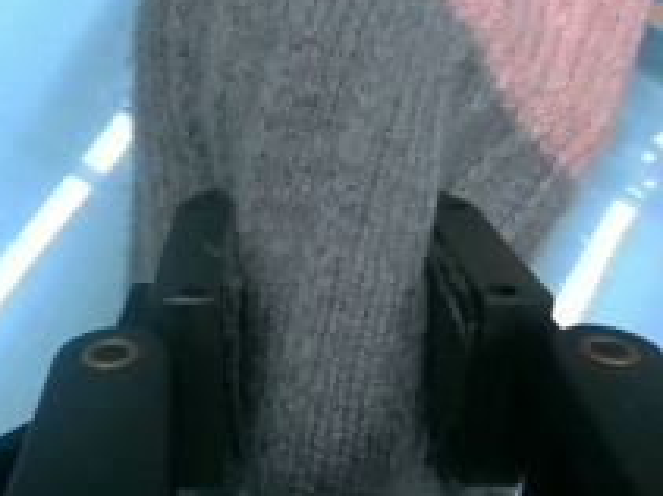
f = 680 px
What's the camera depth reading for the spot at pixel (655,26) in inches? About 6.8 inches.
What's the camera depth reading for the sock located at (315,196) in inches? About 3.6 inches.
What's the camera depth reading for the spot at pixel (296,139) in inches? About 3.7 inches.
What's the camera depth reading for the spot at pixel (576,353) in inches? About 3.0 inches.
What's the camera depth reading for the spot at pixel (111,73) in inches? About 6.8 inches.
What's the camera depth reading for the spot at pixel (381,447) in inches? About 3.4 inches.
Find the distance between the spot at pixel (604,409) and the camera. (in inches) About 2.7 inches.
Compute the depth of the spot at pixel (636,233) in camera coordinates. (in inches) About 7.1 inches.
